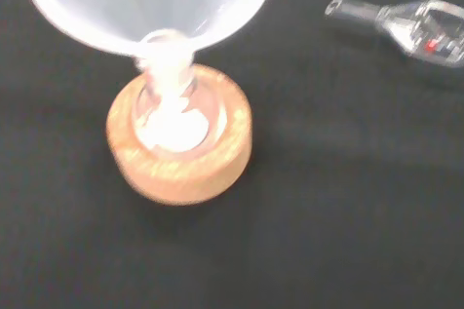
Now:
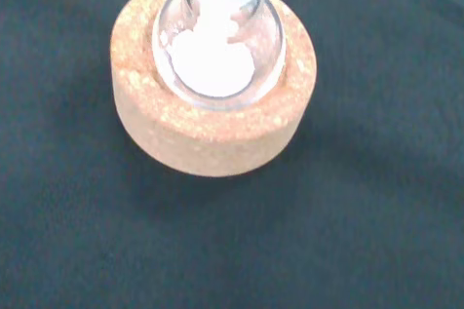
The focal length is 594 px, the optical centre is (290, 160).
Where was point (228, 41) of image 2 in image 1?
[183, 111]
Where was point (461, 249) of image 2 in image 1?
[382, 209]
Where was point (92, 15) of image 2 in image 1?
[92, 113]
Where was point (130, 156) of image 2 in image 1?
[140, 203]
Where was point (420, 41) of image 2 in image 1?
[329, 67]
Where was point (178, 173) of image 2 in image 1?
[175, 206]
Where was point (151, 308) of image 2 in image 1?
[176, 298]
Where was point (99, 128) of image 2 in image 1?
[115, 189]
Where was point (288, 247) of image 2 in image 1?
[259, 237]
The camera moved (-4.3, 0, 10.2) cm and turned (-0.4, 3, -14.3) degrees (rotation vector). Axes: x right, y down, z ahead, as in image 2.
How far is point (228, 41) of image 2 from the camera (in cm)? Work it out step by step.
Match in image 1: (183, 111)
Lens distortion: small
Corrected for the turn = (183, 111) rotated by (0.4, -3, 14.3) degrees = (167, 77)
Disparity in x = 167 − 228 = -61 px
Pixels from centre = 167 − 290 = -123 px
Depth = (focal length × move right − pixels from centre × move ahead) ÷ disparity = (594 × (-4.3) − (-123) × 10.2) ÷ (-61) = (-2554.2 − (-1254.6)) ÷ (-61) = -1299.6 ÷ (-61) = 21.3 cm
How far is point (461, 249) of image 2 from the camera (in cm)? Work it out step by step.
Match in image 1: (382, 209)
Lens distortion: small
Corrected for the turn = (382, 209) rotated by (0.4, -3, 14.3) degrees = (336, 222)
Disparity in x = 336 − 461 = -125 px
Pixels from centre = 336 − 290 = 46 px
Depth = (focal length × move right − pixels from centre × move ahead) ÷ disparity = (594 × (-4.3) − 46 × 10.2) ÷ (-125) = (-2554.2 − 469.2) ÷ (-125) = -3023.4 ÷ (-125) = 24.2 cm
